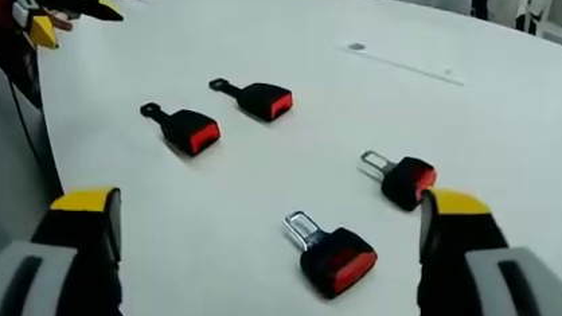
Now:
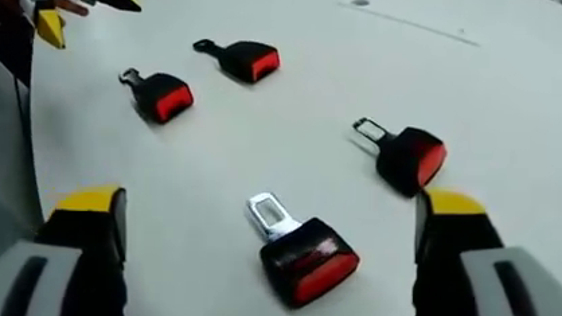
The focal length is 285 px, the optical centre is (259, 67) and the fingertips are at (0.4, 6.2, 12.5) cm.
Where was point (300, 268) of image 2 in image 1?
[335, 265]
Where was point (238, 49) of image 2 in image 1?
[255, 90]
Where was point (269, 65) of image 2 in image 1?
[285, 105]
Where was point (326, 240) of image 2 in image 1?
[352, 242]
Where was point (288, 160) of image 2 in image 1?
[309, 186]
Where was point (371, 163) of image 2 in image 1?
[377, 187]
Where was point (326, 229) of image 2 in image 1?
[350, 235]
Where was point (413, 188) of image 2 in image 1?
[413, 204]
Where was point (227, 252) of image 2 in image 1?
[265, 260]
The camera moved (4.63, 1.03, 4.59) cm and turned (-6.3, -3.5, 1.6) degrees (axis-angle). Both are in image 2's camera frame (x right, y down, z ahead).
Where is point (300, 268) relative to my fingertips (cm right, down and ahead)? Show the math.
Match in image 1: (335, 265)
Lens distortion: too large to triangulate
Depth ≈ 12.8 cm
Right of the camera ≈ 2.3 cm
Down from the camera ≈ 11.2 cm
From the fingertips = (right, down, depth) - fingertips = (2.3, 11.2, 12.8) - (0.4, 6.2, 12.5) = (1.9, 5.0, 0.3) cm
Would the fingertips close on that exact spot? no
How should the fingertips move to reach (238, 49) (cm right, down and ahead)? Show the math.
Match in image 1: (255, 90)
Lens distortion: small
With the camera's turn undone = (255, 90) rotated by (6.3, 3.5, -1.6) degrees = (273, 58)
Parallax in x = 273 - 238 = 35 px
Pixels from centre = 273 - 259 = 14 px
Depth = (focal length · move right - pixels from centre · move ahead) / parallax = (285 · 4.63 - 14 · 4.59) / 35 = (1319.55 - 64.26) / 35 = 1255.29 / 35 = 35.9 cm
Right of the camera = (x - centre x) · depth / focal length = (238 - 259) · 35.9 / 285 = -2.6 cm
Down from the camera = (y - centre y) · depth / focal length = (49 - 67) · 35.9 / 285 = -2.3 cm
From the fingertips = (right, down, depth) - fingertips = (-2.6, -2.3, 35.9) - (0.4, 6.2, 12.5) = (-3.0, -8.5, 23.4) cm
Would the fingertips close on that exact spot? no
